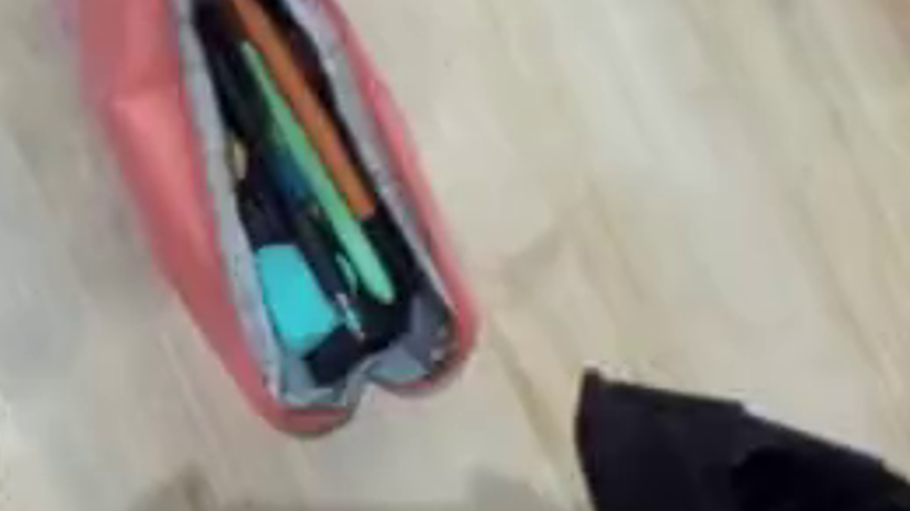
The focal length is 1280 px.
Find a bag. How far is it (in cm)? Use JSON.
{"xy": [236, 96], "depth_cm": 47.2}
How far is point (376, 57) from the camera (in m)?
0.516
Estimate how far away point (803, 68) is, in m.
0.523
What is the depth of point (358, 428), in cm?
50.5
